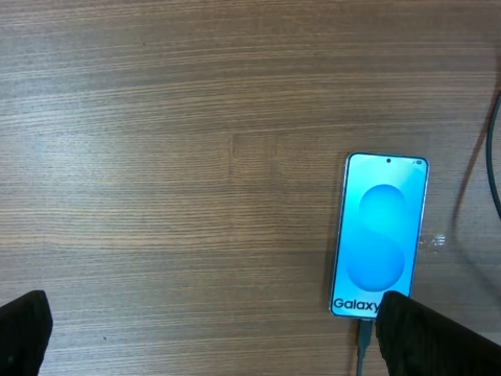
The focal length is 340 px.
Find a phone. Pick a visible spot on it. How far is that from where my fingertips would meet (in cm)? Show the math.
Where the fingertips would meet: pixel (214, 309), depth ≈ 9.5 cm
Phone: pixel (385, 183), depth ≈ 28.6 cm
Forward = object depth − fingertip depth = 28.6 − 9.5 = 19.1 cm
Right of the fingertips ≈ 14.4 cm
Down from the fingertips ≈ -3.9 cm
Straight-line distance = √(forward² + right² + down²) = √(19.1² + 14.4² + (-3.9)²) = 24.2 cm
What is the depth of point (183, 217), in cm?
29.7
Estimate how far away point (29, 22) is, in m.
0.28
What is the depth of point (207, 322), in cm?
30.6
